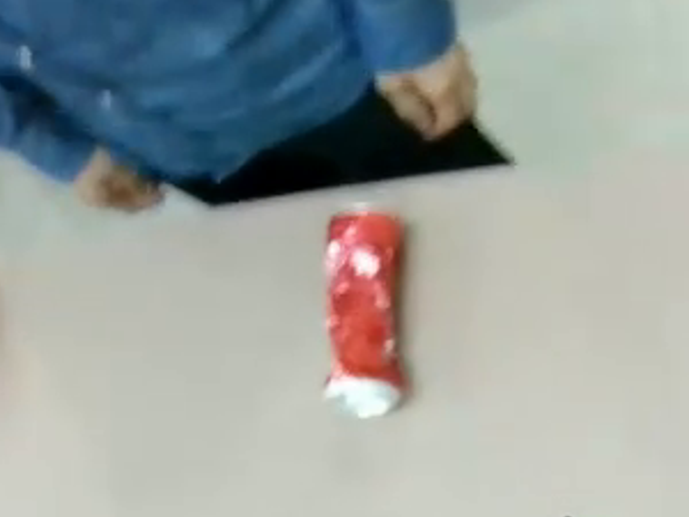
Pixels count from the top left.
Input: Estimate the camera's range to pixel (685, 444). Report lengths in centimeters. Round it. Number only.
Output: 45
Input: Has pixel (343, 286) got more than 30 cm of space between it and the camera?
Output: yes
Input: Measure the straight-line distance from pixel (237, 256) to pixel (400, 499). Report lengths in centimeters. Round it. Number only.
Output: 23
